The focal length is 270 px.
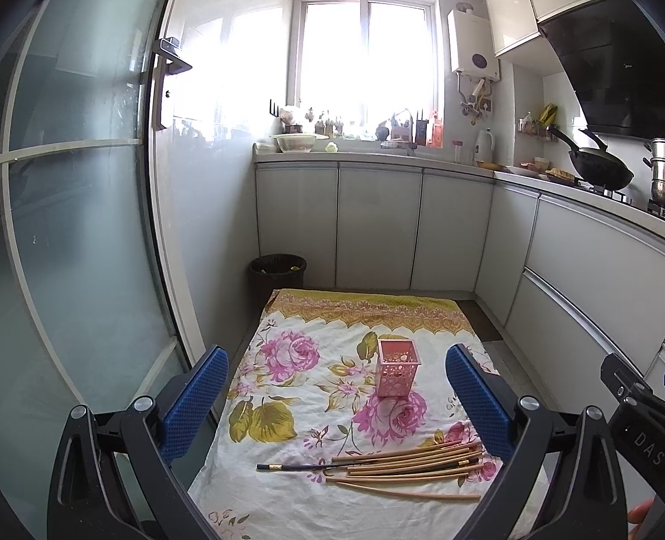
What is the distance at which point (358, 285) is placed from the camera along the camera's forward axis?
1423 mm

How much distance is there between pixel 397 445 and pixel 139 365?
46.1 centimetres

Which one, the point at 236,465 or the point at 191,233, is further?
the point at 191,233

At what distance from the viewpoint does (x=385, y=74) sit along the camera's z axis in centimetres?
149.9

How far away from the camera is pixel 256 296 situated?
117.2 cm

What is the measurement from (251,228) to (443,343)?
96.0 cm

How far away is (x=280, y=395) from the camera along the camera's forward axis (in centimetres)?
49.7

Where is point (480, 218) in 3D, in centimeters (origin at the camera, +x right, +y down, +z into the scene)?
(77.2, -27.4, 123.6)

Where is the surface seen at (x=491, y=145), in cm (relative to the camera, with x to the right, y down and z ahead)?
(105.1, -83.3, 141.5)

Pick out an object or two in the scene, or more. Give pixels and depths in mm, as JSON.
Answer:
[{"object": "floral cloth", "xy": [295, 371], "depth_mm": 568}]

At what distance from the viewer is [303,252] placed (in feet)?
4.451

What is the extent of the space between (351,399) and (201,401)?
47.1cm

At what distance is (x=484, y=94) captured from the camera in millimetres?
1339

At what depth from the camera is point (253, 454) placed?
1.180ft

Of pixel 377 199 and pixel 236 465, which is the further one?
pixel 377 199

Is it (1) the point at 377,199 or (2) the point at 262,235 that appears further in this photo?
(2) the point at 262,235

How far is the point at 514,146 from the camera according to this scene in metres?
1.259

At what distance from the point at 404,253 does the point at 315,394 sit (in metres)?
0.985
